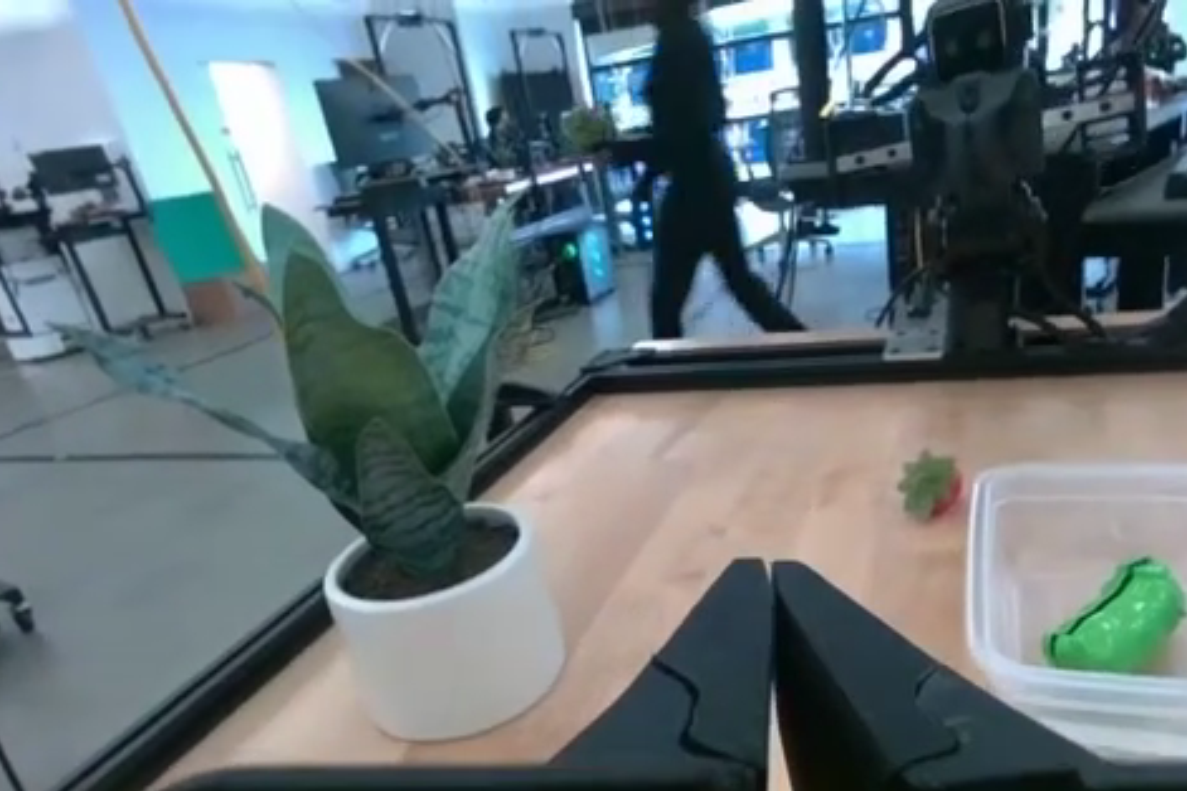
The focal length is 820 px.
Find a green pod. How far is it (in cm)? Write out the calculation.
Pixel: (1115, 633)
Edge pixels: (1095, 601), (1151, 662)
Size in the image = √((1151 - 1095)² + (662 - 601)²) = 83 px
Physical size ≈ 3.3 cm
Distance from the camera = focal length × physical size / size in the image = 820 × 3.3 / 83 = 32.6 cm
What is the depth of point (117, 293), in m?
5.515
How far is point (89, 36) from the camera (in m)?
5.088
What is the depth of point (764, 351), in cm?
81.6
